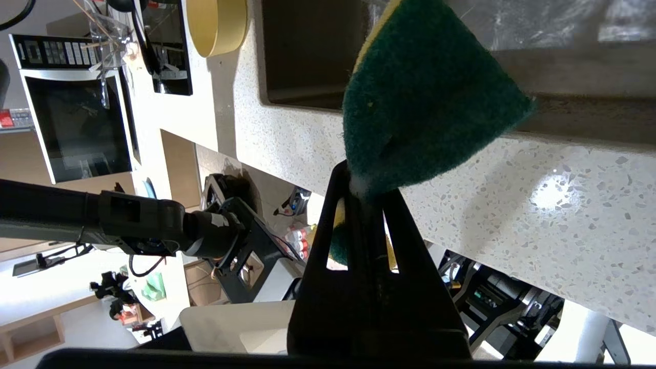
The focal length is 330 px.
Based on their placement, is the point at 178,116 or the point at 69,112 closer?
the point at 178,116

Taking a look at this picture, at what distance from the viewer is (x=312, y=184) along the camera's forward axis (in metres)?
0.41

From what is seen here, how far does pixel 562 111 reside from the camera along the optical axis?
0.28 metres

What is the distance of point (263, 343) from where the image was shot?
0.33 meters

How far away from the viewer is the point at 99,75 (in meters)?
1.08

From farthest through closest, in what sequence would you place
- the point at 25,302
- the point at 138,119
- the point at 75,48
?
the point at 25,302
the point at 138,119
the point at 75,48

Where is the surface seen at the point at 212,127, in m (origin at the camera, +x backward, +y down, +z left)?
(-0.648, -0.117, 0.234)

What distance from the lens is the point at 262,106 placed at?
0.47 metres

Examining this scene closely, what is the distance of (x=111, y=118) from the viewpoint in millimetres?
1200

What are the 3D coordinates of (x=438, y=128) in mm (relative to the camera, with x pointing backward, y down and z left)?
(-97, -17, -32)

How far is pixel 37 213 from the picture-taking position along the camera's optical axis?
0.41 m

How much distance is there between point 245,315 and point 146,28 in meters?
0.85

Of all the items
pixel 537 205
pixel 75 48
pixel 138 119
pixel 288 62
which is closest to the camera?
pixel 537 205

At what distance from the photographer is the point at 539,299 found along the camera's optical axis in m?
0.91

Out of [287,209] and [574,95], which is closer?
[574,95]

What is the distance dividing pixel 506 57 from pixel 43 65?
4.258 feet

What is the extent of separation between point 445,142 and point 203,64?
2.098ft

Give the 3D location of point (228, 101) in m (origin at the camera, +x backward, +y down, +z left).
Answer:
(-0.570, -0.149, 0.179)

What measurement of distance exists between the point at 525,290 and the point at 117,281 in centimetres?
204.2

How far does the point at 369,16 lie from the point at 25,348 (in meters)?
5.52

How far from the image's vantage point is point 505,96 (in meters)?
0.09

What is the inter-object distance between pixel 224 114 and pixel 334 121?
31.7 cm
